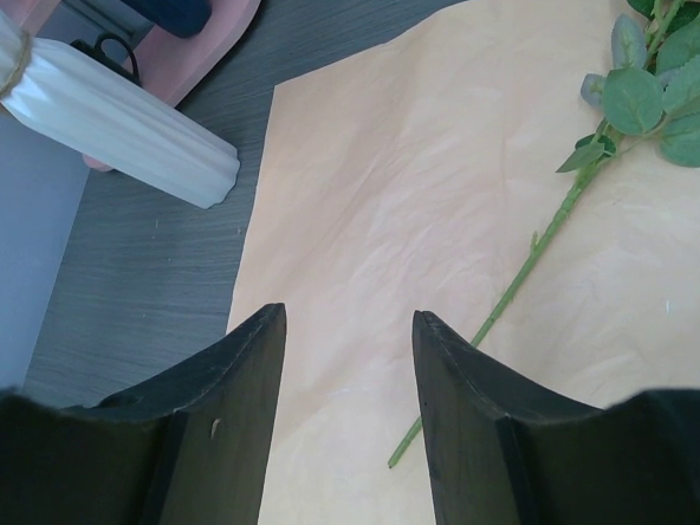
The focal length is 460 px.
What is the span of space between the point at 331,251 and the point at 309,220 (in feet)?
0.148

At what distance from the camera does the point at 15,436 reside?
0.037 metres

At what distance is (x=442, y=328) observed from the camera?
12.3 centimetres

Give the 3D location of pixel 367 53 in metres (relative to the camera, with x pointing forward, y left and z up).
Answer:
(0.453, -0.017, 0.205)

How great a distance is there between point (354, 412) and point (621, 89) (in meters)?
0.277

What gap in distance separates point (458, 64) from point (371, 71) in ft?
0.299

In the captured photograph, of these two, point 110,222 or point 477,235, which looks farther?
point 110,222

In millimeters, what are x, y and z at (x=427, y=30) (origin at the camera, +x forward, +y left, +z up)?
(416, -70, 210)

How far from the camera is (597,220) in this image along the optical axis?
0.287 m

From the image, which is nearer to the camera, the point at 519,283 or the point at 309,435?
the point at 519,283

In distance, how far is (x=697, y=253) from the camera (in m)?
0.252

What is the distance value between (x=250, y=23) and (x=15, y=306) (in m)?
0.570

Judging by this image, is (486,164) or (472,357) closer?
(472,357)

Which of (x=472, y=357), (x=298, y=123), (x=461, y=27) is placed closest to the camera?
(x=472, y=357)

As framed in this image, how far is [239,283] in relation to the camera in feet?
1.530

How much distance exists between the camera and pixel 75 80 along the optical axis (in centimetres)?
38.3

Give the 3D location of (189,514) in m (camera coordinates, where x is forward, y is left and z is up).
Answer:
(0.071, 0.025, -0.039)

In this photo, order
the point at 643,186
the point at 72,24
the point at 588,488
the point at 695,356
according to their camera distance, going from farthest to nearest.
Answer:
the point at 72,24 > the point at 643,186 > the point at 695,356 > the point at 588,488

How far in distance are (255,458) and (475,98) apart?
0.333 meters

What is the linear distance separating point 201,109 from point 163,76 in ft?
0.278

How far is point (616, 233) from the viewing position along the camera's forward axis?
0.279 metres

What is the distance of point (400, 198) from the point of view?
0.380m

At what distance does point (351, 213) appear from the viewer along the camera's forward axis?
405mm
